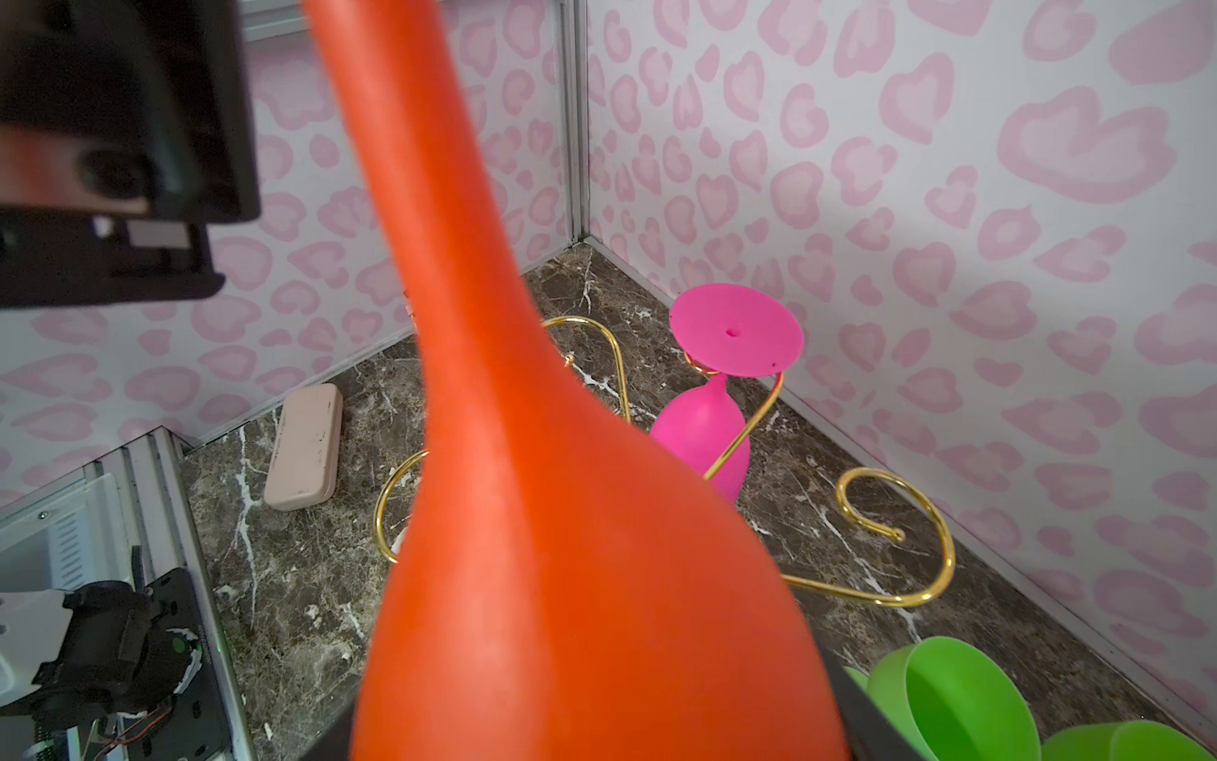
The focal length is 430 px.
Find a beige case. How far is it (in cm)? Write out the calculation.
Position in the image: (302, 477)
Endpoints: (295, 509), (319, 384)
Apparent span = sqrt((319 - 295)^2 + (509 - 384)^2) = 127 px
Real span: about 16.7 cm
Distance = focal length * real span / apparent span = 430 * 16.7 / 127 = 56.5 cm
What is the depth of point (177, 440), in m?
0.61
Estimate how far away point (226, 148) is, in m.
0.07
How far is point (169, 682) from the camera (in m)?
0.40
